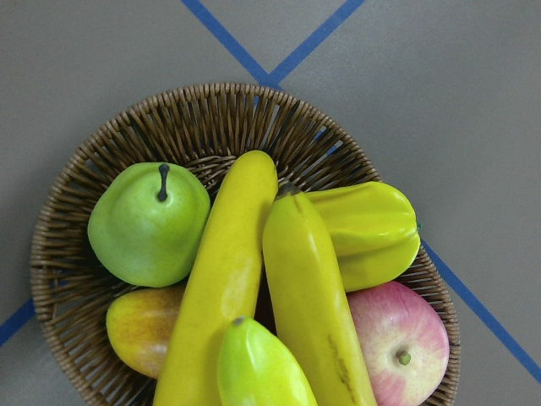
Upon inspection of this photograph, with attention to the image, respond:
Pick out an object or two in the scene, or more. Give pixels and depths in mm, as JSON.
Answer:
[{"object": "pink apple", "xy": [402, 338], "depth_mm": 219}, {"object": "green pear", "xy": [148, 223], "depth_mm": 200}, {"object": "orange-yellow fruit", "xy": [139, 326], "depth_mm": 211}, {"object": "wicker basket", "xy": [210, 110], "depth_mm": 260}, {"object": "starfruit", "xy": [372, 228], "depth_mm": 213}]

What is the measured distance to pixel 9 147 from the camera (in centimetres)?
25.2

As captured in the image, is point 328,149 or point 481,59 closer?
point 328,149

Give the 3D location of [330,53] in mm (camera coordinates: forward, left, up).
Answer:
(304, -46, 115)

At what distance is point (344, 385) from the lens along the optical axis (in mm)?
167

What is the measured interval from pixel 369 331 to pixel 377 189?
0.260 feet

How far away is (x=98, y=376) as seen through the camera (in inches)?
8.60

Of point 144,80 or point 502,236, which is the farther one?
point 502,236

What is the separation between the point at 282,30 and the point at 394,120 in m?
0.11

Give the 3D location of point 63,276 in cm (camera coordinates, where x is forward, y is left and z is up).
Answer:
(22.5, 12.0, -4.3)

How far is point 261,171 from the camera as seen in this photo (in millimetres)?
220

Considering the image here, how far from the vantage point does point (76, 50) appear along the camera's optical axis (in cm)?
26.2

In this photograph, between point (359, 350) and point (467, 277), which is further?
point (467, 277)

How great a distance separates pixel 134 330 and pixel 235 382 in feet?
0.28

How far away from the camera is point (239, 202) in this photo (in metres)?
0.20

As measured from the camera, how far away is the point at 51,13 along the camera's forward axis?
0.26 metres

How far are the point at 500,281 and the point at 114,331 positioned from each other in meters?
0.31

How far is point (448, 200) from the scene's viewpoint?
1.073ft
